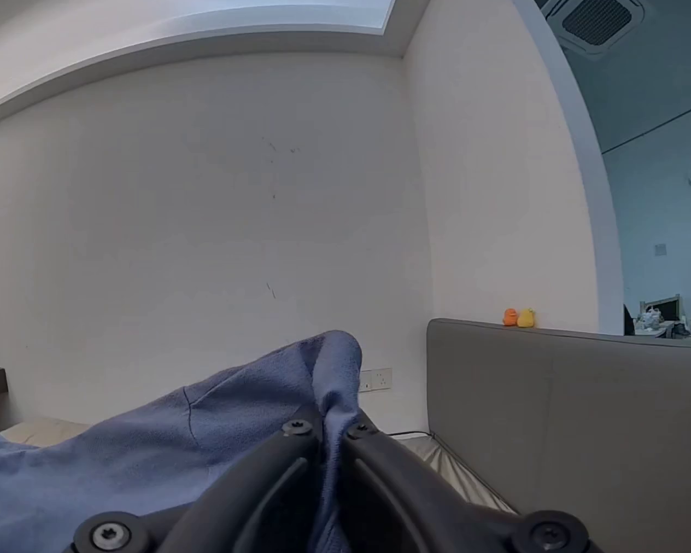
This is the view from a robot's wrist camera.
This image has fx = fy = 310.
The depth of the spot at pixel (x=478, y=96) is 0.873m.
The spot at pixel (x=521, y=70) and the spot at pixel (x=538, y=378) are 0.793m apart.
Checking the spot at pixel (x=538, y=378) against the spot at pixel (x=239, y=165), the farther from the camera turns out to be the spot at pixel (x=239, y=165).
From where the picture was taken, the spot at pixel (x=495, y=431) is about 0.723m away.
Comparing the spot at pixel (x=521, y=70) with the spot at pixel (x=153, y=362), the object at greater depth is the spot at pixel (x=153, y=362).
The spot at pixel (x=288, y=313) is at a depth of 1.228m.
